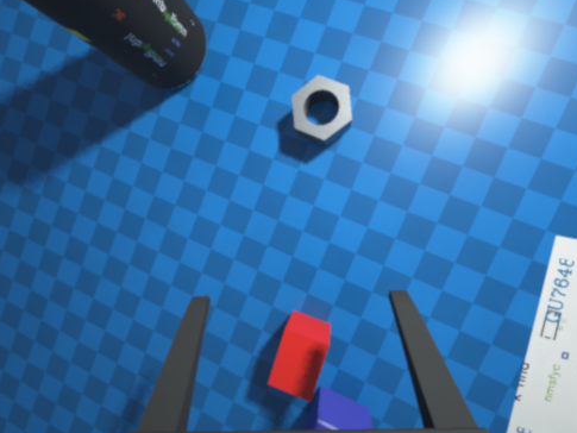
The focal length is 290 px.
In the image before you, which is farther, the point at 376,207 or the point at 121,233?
the point at 121,233

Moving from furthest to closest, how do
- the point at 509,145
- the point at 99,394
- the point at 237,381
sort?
the point at 99,394 > the point at 237,381 > the point at 509,145

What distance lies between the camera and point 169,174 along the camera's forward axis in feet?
0.772

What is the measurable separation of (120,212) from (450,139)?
26.4 centimetres

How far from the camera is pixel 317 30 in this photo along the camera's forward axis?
0.698 ft

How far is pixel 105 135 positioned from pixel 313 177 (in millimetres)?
184

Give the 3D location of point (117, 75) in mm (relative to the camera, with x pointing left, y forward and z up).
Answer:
(146, 242, 120)

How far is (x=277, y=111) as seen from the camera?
219 mm

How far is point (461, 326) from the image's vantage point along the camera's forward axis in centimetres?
20.0

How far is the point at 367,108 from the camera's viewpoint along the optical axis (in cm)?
20.8

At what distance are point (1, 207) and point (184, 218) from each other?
186 millimetres

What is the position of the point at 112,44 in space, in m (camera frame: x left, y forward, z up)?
(0.104, 0.167, 0.102)

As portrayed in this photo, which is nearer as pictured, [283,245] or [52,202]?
[283,245]

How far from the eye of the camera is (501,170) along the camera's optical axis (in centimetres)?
19.4

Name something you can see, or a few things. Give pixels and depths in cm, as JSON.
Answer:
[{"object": "can", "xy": [130, 27], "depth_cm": 16.0}, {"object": "nut", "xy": [315, 95], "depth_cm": 20.1}, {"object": "block", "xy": [301, 356], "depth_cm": 18.4}, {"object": "cube", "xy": [337, 413], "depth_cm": 19.3}]

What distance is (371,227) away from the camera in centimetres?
20.9

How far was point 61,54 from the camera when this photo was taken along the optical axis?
0.251m

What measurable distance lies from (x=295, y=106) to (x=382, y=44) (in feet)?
0.260
